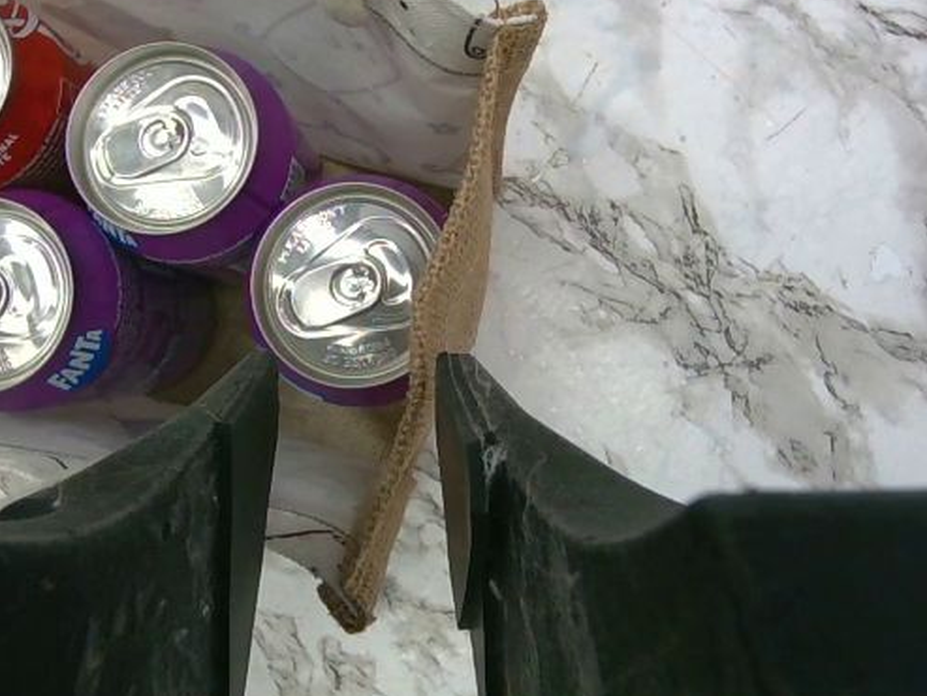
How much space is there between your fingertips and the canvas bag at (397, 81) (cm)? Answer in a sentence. The Euclidean distance from the gripper fingertips to the canvas bag is 9.4 cm.
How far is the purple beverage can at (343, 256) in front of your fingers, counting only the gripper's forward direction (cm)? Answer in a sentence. Ignoring sideways offset, the purple beverage can at (343, 256) is ahead of the fingertips along the approach axis by 4.7 cm.
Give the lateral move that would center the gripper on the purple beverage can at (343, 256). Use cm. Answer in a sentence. The arm's lateral step to align the jaws with the purple beverage can at (343, 256) is 0.5 cm left.
